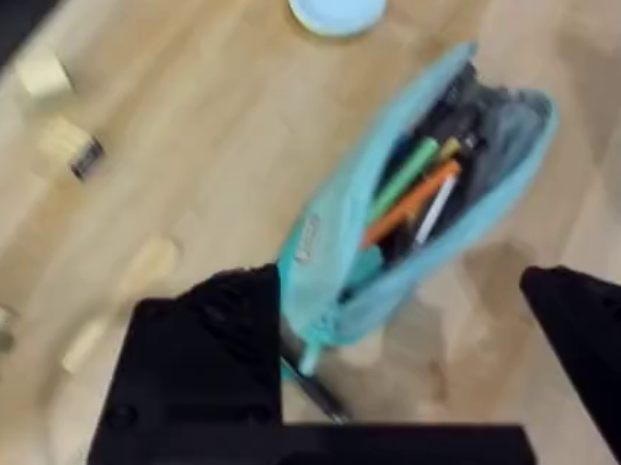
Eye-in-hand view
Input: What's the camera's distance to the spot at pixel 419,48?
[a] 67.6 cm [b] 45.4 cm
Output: b
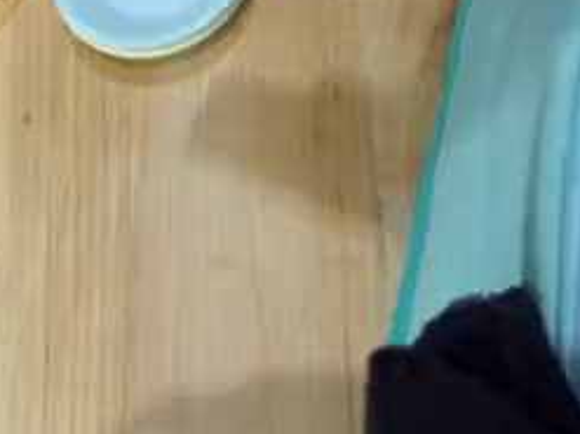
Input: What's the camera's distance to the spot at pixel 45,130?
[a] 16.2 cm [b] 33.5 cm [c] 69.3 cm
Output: b
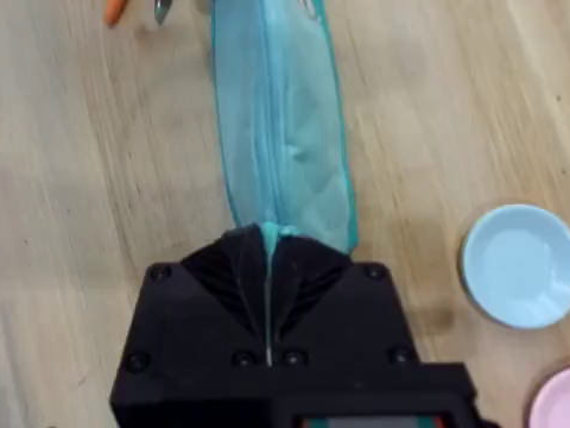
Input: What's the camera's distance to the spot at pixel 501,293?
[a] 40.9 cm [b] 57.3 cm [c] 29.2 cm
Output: c
